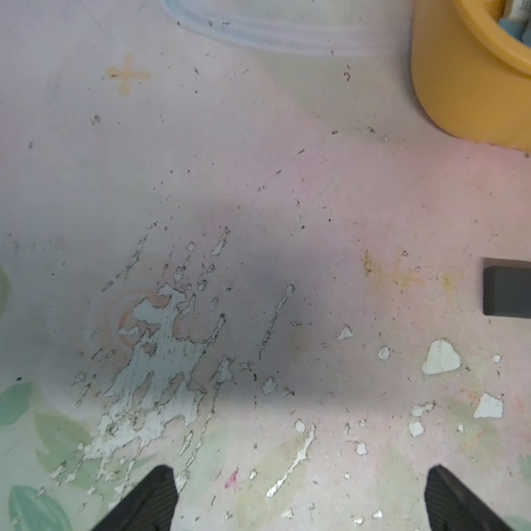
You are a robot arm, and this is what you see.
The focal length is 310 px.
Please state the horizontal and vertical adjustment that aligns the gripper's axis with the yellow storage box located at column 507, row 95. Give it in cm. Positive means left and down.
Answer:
-8.7, -9.6
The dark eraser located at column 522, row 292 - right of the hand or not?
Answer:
yes
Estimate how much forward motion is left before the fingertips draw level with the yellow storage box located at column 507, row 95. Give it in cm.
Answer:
9.0
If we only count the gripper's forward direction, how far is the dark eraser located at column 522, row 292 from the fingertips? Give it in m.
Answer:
0.083
